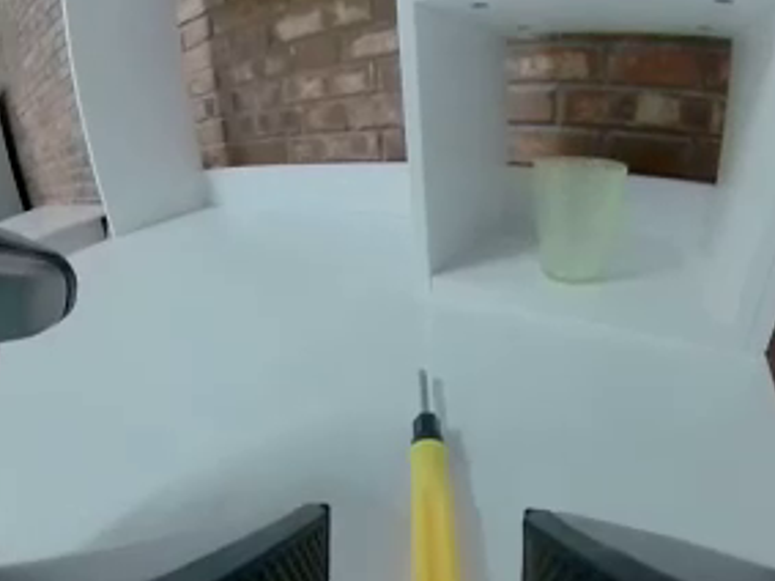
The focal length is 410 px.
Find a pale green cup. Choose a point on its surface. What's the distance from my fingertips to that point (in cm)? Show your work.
Where the fingertips would meet: pixel (407, 513), depth ≈ 10.7 cm
Pale green cup: pixel (581, 217), depth ≈ 32.4 cm
Ahead = object depth - fingertip depth = 32.4 - 10.7 = 21.7 cm
Right of the fingertips ≈ 12.9 cm
Down from the fingertips ≈ -13.5 cm
Total distance = √(ahead² + right² + down²) = √(21.7² + 12.9² + (-13.5)²) = 28.6 cm
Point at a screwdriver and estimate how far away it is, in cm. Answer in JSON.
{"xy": [436, 552], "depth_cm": 15.0}
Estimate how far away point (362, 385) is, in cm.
27.1
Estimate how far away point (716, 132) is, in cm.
46.0
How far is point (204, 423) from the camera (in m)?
0.243
